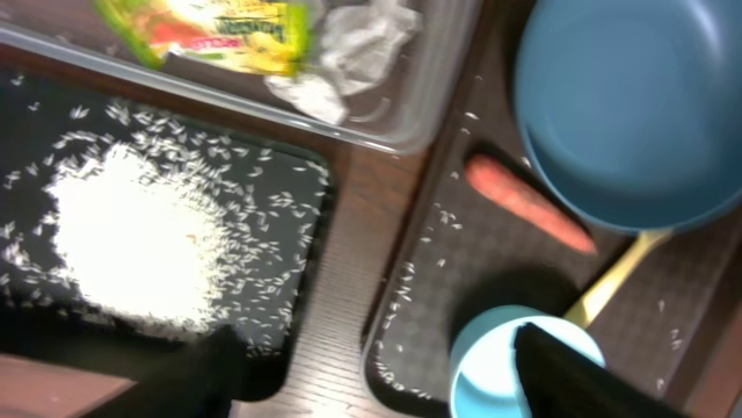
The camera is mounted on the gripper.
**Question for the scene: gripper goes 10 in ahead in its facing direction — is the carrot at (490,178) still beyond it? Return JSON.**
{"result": false}

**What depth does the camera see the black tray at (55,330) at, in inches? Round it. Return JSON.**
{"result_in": 11}

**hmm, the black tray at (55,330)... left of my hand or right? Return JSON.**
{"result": "left"}

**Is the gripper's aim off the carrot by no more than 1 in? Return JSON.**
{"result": false}

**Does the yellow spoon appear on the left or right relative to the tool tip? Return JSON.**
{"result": "right"}

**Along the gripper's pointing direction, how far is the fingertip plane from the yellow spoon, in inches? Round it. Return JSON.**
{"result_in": 7}

